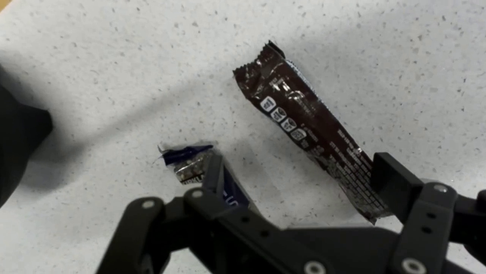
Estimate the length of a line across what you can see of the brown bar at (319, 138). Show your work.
Real span ≈ 12.8 cm
Opposite edges: (252, 61), (387, 216)
Apparent span = √((387 − 252)² + (216 − 61)²) = 206 px
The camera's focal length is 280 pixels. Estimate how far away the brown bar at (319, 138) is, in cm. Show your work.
Depth = focal length × real span / apparent span = 280 × 12.8 / 206 = 17.4 cm
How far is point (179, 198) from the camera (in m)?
0.122
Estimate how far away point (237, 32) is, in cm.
17.1
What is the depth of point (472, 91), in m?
0.162
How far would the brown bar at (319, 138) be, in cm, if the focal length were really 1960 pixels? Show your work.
Depth = focal length × real span / apparent span = 1960 × 12.8 / 206 = 121.8 cm
